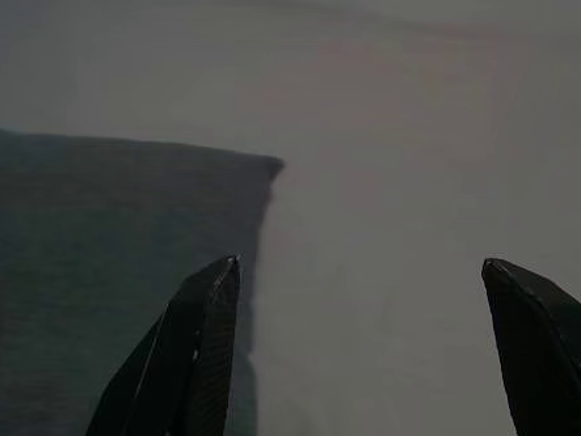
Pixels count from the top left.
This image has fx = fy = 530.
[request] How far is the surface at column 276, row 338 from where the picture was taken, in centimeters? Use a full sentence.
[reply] The camera is separated from the surface at column 276, row 338 by 41.8 centimeters.
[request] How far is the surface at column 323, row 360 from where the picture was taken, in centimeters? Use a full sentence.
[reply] The camera is separated from the surface at column 323, row 360 by 41.0 centimeters.
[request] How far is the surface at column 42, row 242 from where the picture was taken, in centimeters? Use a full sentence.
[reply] The camera is separated from the surface at column 42, row 242 by 34.0 centimeters.
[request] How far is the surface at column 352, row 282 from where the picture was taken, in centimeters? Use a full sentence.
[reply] The camera is separated from the surface at column 352, row 282 by 46.5 centimeters.
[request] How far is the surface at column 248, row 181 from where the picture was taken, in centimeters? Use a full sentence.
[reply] The camera is separated from the surface at column 248, row 181 by 42.0 centimeters.
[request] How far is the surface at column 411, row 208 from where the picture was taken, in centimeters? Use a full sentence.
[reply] The camera is separated from the surface at column 411, row 208 by 53.4 centimeters.
